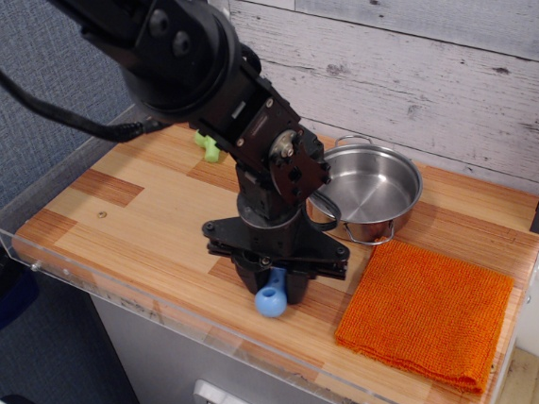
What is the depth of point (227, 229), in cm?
39.2
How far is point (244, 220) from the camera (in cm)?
34.3
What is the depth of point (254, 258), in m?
0.400
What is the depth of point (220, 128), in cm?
25.1
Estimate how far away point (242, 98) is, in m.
0.250
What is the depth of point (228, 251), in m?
0.405
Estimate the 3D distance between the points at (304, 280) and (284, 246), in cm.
3.7
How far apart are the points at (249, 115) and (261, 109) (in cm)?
0.6
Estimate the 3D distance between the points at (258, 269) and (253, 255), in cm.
1.8
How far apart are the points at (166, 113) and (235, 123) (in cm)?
4.6
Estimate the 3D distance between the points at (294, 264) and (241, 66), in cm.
18.0
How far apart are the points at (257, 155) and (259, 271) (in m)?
0.161
